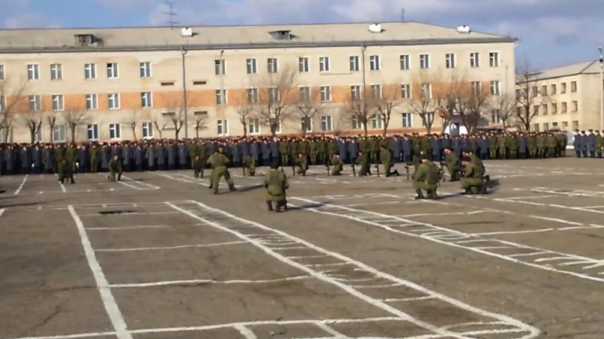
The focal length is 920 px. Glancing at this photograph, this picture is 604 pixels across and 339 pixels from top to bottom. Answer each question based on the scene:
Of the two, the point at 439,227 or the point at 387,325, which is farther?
the point at 439,227

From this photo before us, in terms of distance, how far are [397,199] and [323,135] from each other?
29.2 meters

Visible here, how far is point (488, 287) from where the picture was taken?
39.9 ft

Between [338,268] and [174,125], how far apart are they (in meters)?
59.5

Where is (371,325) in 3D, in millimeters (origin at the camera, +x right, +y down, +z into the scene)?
(738, 1670, 9862)

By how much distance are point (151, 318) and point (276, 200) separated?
1330 cm

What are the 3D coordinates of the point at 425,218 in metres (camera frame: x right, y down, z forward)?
(2.86, 1.14, 21.33)

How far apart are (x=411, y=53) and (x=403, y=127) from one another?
20.4 ft

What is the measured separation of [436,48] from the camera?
253ft

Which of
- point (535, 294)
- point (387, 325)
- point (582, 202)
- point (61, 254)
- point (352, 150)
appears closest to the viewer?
point (387, 325)

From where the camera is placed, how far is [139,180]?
41.1 meters

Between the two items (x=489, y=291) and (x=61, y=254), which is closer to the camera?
(x=489, y=291)

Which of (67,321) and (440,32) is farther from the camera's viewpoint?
(440,32)

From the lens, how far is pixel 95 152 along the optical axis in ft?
161

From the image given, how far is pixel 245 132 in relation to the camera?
2925 inches

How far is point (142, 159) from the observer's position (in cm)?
5029

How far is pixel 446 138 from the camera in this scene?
5339 centimetres

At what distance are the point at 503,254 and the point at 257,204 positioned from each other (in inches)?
469

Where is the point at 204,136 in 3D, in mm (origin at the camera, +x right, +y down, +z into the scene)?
(-7899, -2681, 74178)

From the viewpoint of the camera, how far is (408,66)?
77.0m

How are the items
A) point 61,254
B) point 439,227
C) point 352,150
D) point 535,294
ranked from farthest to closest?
point 352,150 > point 439,227 > point 61,254 > point 535,294

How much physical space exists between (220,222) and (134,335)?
12.0m

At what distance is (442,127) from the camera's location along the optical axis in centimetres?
7621
